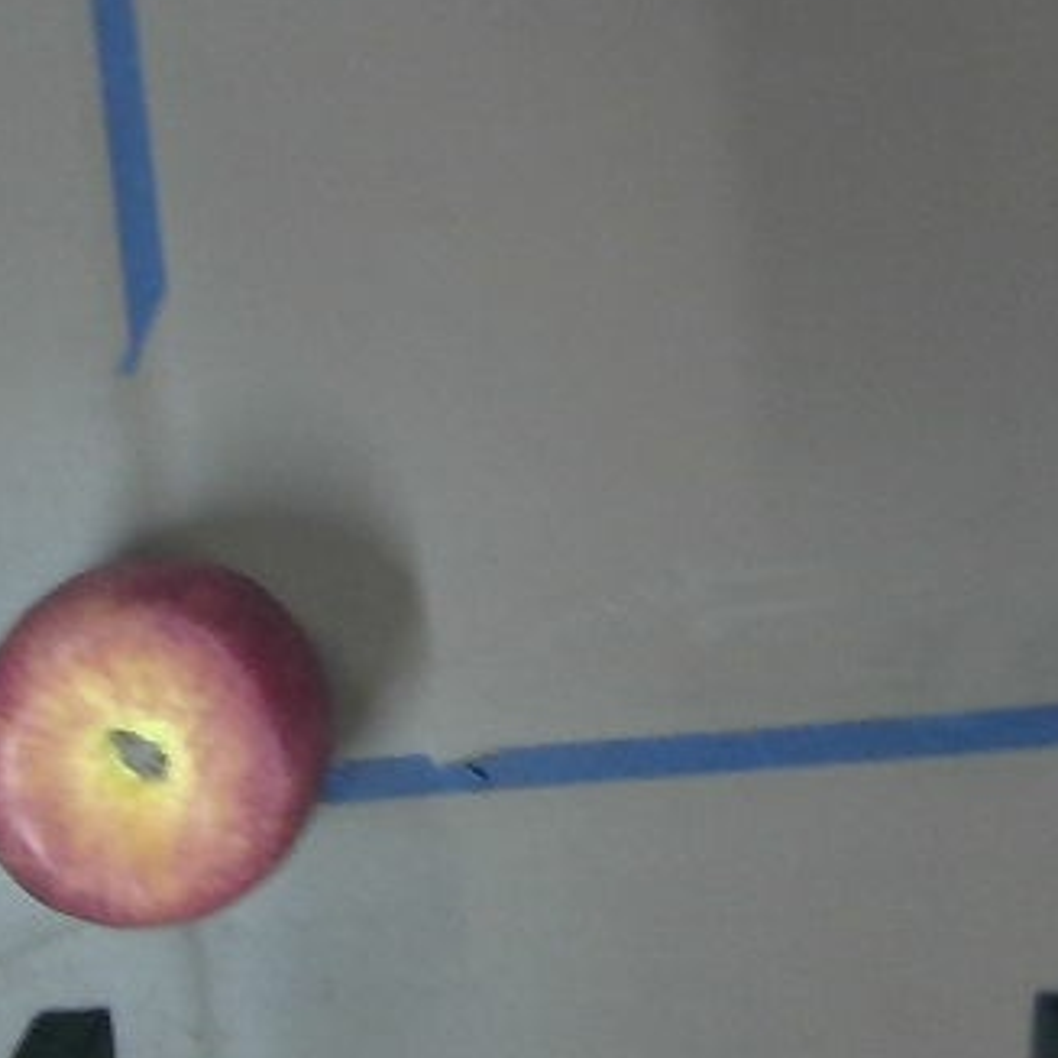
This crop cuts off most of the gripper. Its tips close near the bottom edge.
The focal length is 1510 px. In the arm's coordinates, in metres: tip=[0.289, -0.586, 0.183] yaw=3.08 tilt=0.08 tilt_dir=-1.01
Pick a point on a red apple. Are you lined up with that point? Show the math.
Red apple: pixel (147, 732)
Going straight down, the gripper lands at: (547, 704)
Error right in the picture ~ -0.078 m
Error up in the picture ~ 0.007 m
Picture right, in the arm's axes = (cos(yaw), sin(yaw)) = (cos(3.08), sin(3.08)) = (-0.998, 0.062)
Picture up, in the arm's axes = (-sin(yaw), cos(yaw)) = (-0.062, -0.998)
Move = error right * picture right + error up * picture up = -0.078 * (-0.998, 0.062) + 0.007 * (-0.062, -0.998) = (0.077, -0.012) m
New position = tip + move = (0.289, -0.586) + (0.077, -0.012) = (0.366, -0.598) m
Distance to move = sqrt(0.077**2 + (-0.012)**2) = 0.078 m
Lined up (within 0.02 m)? 0.078 >= 0.02, so no
